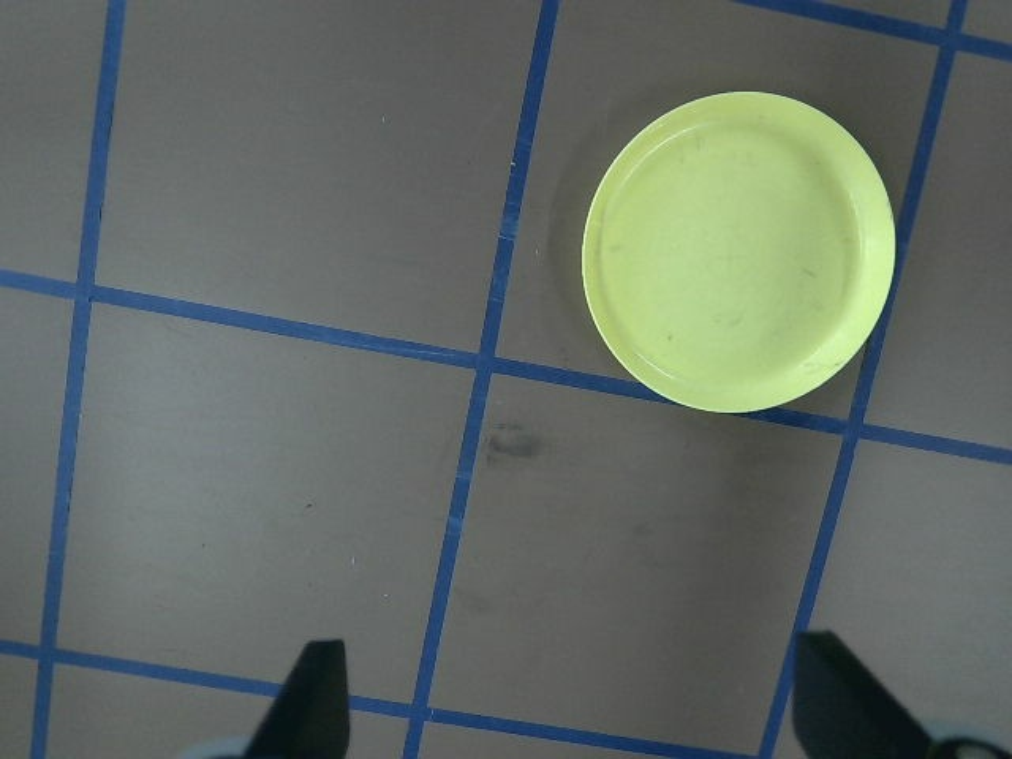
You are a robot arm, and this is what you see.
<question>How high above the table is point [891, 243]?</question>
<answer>15 millimeters</answer>
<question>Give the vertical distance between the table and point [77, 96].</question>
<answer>0 millimeters</answer>
